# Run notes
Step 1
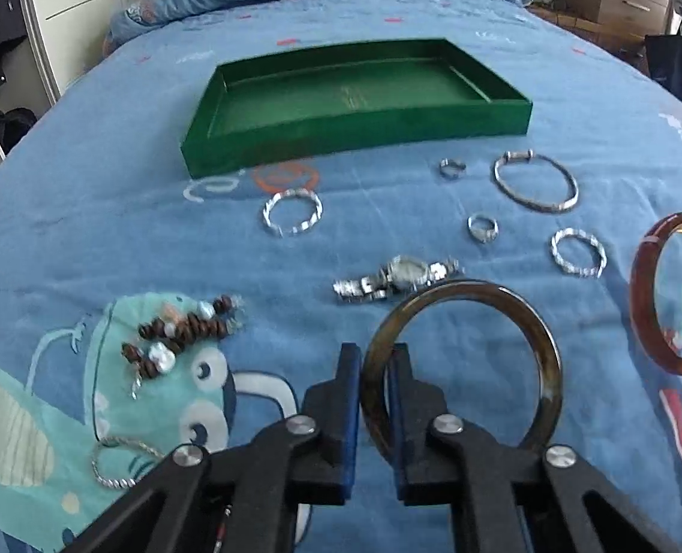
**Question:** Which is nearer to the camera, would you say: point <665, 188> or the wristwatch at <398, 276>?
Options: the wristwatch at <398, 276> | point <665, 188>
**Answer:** the wristwatch at <398, 276>

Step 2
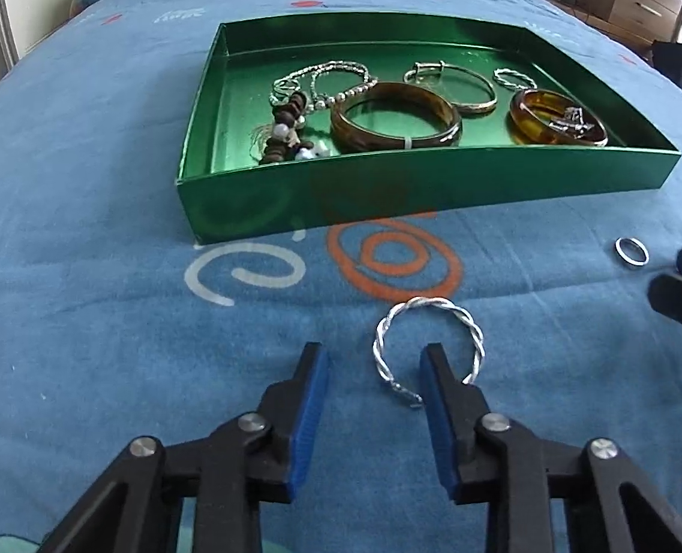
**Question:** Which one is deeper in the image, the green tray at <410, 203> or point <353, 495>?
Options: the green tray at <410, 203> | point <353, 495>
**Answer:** the green tray at <410, 203>

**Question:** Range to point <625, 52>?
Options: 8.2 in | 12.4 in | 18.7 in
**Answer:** 18.7 in

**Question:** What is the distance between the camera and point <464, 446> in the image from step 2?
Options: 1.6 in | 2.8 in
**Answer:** 2.8 in

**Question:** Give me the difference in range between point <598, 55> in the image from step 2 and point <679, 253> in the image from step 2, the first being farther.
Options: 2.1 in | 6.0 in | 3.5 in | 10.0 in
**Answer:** 10.0 in

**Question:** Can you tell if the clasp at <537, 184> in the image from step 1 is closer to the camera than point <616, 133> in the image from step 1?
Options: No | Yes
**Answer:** Yes

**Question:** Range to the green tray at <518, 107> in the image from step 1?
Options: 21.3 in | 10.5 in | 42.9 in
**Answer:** 10.5 in

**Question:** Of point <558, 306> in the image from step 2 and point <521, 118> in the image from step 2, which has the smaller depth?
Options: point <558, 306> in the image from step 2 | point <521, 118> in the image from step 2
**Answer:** point <558, 306> in the image from step 2

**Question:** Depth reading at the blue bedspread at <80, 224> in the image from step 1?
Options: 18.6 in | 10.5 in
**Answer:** 10.5 in

